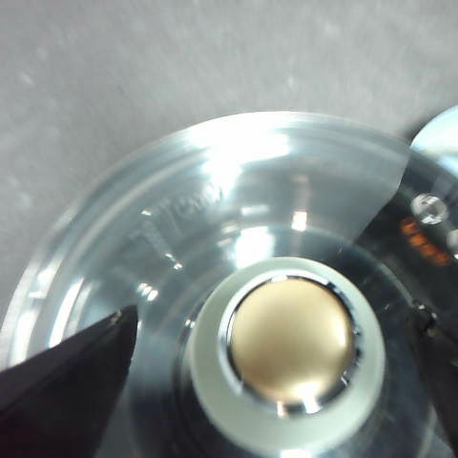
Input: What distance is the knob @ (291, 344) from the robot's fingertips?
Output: 0.4 inches.
